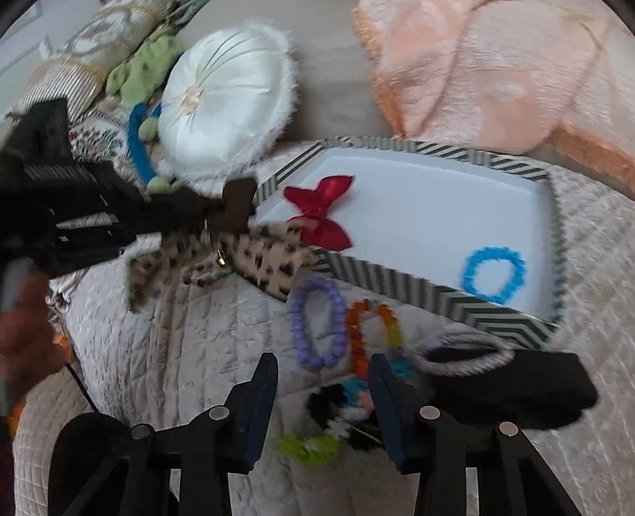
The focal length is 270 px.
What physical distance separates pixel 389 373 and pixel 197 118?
1.862 feet

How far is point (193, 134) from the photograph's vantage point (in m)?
0.47

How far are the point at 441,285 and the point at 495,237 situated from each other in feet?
0.38

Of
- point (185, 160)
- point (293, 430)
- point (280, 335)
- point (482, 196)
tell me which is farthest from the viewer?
point (185, 160)

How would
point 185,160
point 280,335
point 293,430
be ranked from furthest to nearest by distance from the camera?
point 185,160, point 280,335, point 293,430

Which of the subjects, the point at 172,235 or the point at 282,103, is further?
the point at 282,103

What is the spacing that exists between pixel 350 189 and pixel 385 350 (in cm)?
21.9

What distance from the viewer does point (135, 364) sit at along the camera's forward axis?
225 mm

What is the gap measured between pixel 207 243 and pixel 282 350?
97 mm

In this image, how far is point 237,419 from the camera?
2.73 inches

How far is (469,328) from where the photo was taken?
0.17m

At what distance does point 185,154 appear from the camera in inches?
19.87

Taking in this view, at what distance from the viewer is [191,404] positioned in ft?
0.58

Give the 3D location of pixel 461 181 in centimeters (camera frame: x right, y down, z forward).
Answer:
(17.8, -10.1, 29.6)

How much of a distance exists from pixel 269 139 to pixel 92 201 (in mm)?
402

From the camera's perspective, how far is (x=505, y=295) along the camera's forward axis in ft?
0.57

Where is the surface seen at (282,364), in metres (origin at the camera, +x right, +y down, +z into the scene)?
(-0.026, 0.077, 0.187)

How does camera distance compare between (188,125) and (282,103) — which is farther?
(188,125)

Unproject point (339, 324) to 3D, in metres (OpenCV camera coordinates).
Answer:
(0.017, 0.049, 0.197)

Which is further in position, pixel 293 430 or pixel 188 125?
pixel 188 125

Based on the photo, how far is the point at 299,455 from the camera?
4.87 inches

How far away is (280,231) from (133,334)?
236mm

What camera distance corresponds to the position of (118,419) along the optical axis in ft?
0.62
